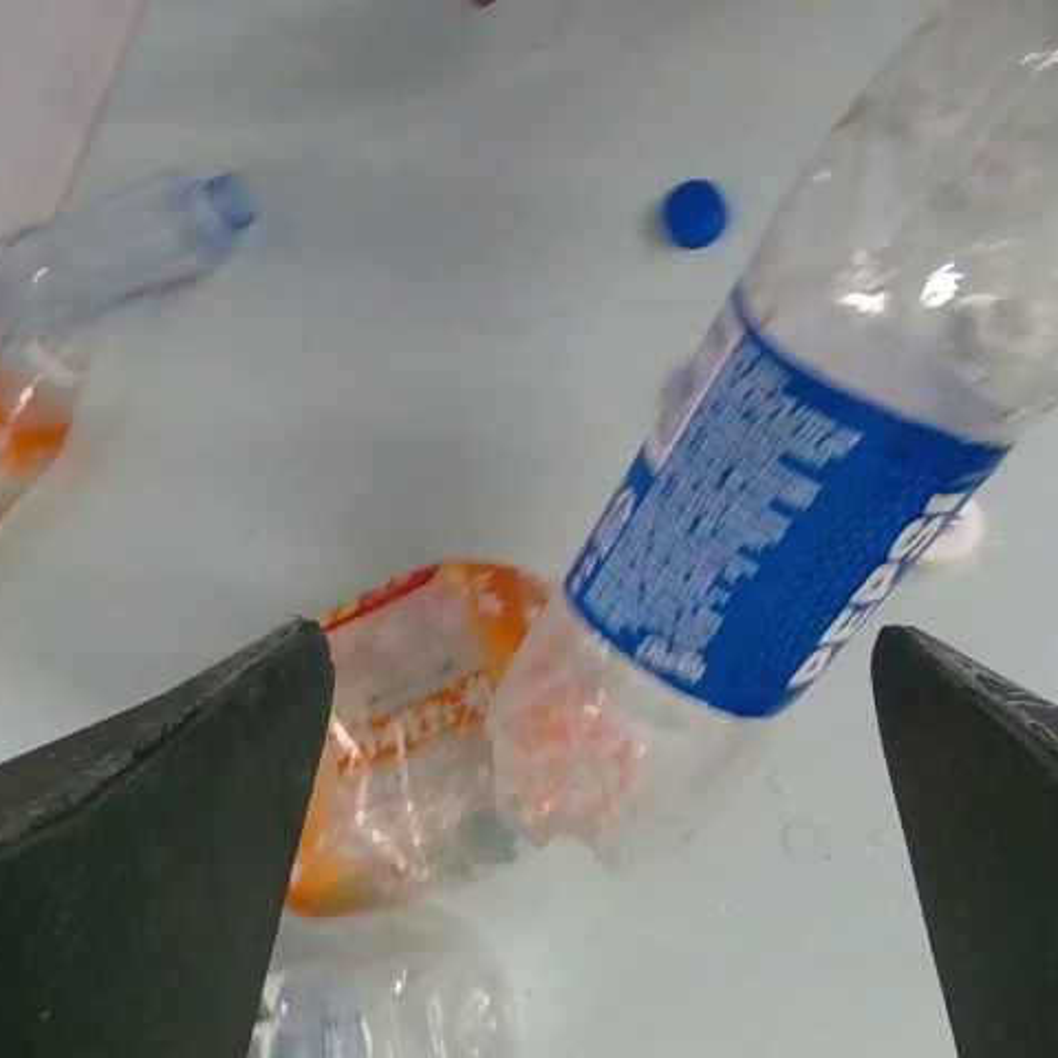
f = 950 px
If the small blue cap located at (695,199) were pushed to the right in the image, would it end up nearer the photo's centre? no
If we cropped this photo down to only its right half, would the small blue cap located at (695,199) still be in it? yes
